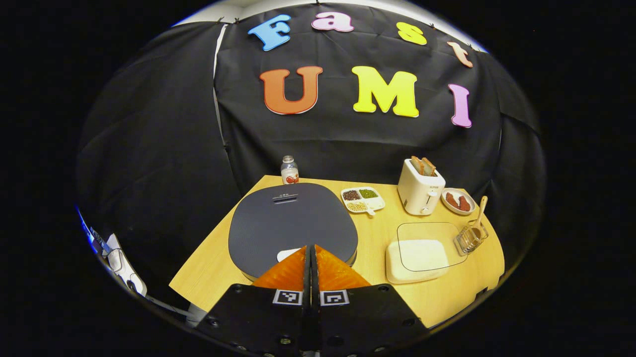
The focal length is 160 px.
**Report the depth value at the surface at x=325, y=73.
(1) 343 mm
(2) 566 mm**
2

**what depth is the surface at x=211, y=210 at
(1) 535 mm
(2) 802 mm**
2

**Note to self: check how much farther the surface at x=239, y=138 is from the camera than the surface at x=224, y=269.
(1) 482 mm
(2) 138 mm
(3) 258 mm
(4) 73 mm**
1

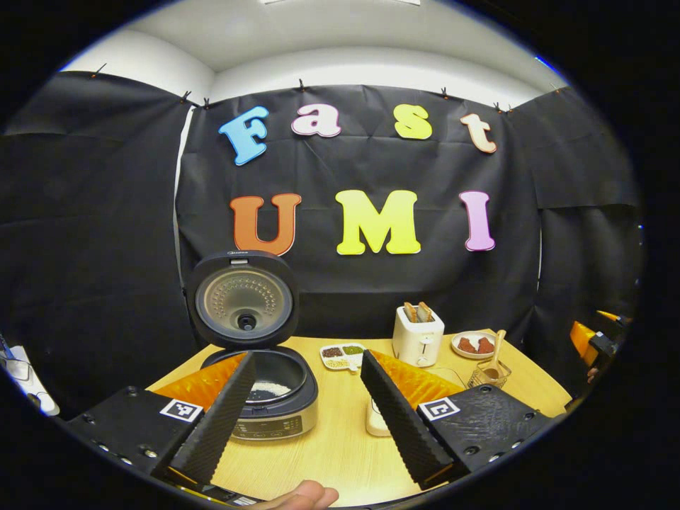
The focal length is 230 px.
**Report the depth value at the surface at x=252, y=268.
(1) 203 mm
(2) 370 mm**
2

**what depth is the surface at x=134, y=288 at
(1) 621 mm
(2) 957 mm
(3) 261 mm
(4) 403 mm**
1

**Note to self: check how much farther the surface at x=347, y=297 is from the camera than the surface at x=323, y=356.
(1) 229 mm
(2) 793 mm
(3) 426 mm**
1

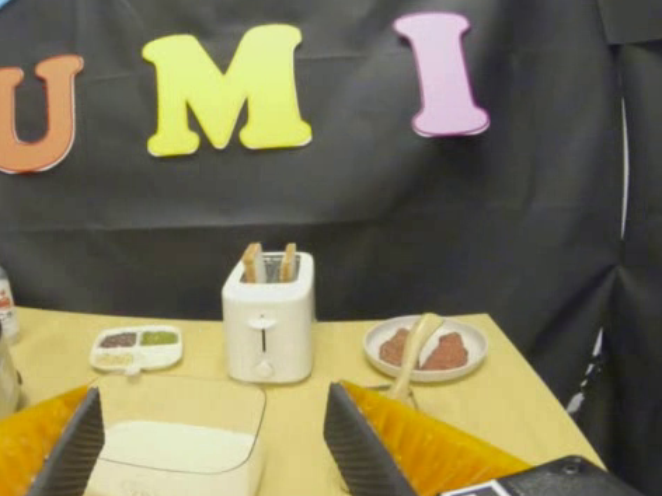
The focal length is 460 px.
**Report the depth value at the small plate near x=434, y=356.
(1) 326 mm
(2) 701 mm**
2

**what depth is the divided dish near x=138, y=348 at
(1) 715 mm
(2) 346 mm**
1

